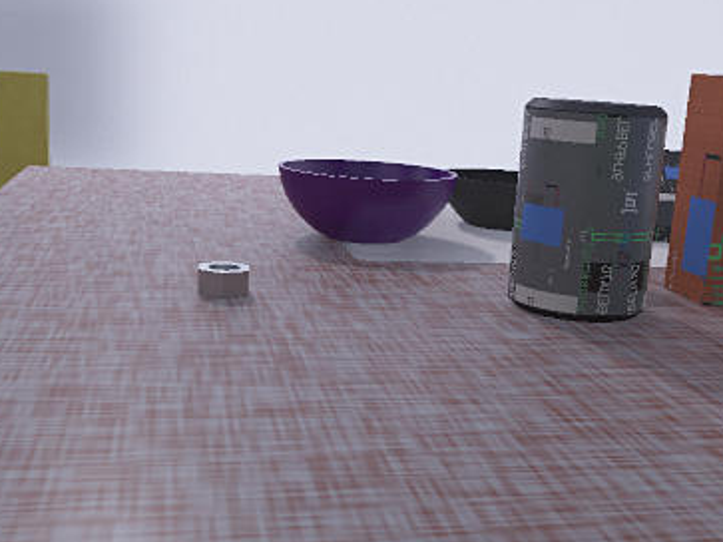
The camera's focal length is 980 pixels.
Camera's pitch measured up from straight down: 78°
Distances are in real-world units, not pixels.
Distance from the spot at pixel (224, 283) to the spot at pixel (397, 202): 0.180 m
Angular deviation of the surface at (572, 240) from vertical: 0°
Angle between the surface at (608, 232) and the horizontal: 90°
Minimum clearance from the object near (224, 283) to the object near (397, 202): 0.136 m
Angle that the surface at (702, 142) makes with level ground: 90°
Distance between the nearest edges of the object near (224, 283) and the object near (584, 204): 0.139 m
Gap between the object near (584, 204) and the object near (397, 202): 0.116 m
